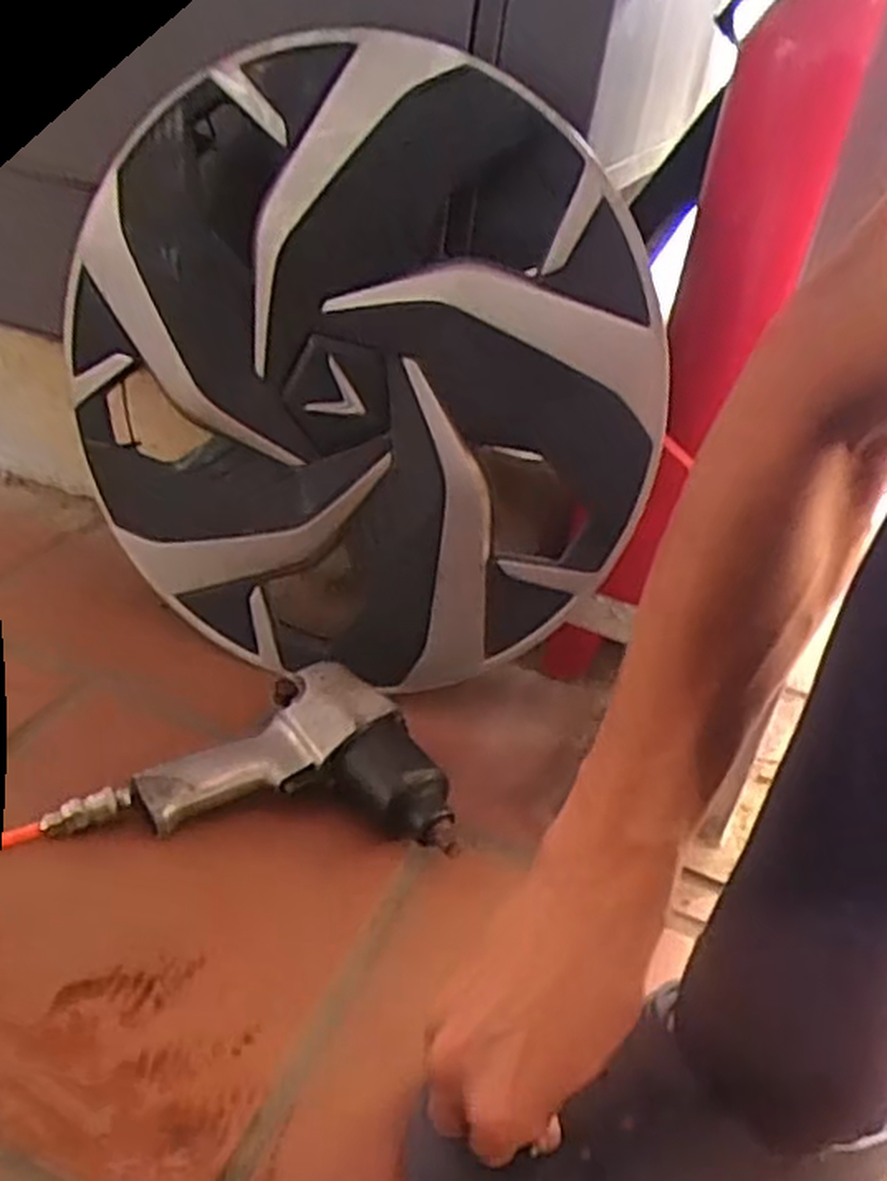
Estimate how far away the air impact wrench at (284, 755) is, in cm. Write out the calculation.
Edges: (41, 817), (451, 831)
True size parallel to the image plane ≈ 29.4 cm
Size in pixels = √((451 − 41)² + (831 − 817)²) = 410 px
Focal length ≈ 920 px
Depth = focal length × true size ÷ size in pixels = 920 × 29.4 ÷ 410 = 66.0 cm
